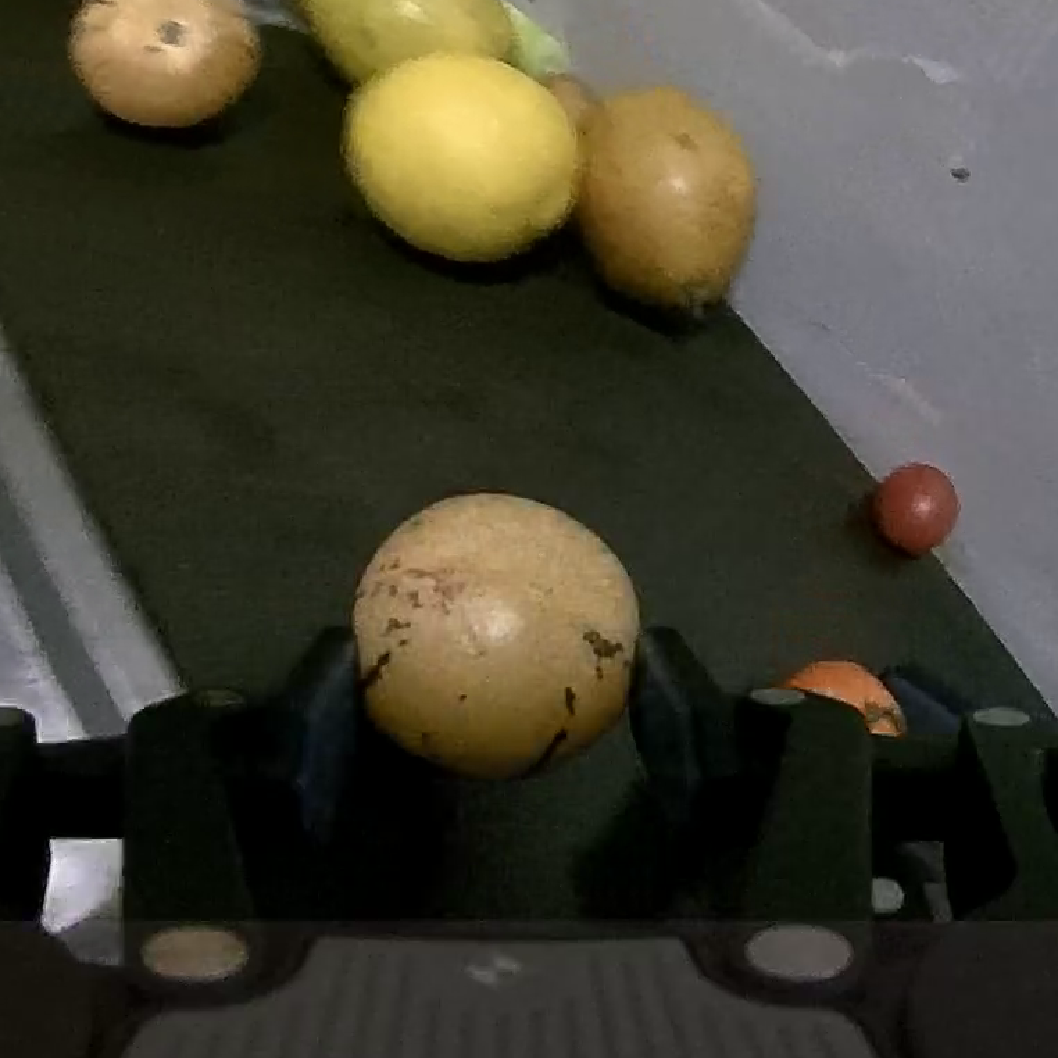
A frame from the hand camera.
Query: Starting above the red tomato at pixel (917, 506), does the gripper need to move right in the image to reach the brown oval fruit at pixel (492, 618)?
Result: No.
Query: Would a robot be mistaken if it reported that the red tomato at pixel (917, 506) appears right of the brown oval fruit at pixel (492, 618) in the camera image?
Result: No.
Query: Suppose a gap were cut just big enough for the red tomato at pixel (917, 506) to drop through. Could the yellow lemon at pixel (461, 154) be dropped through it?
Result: No.
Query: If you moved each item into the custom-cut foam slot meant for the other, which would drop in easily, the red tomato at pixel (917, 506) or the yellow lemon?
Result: The red tomato.
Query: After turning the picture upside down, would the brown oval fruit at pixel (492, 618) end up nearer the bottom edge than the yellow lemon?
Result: No.
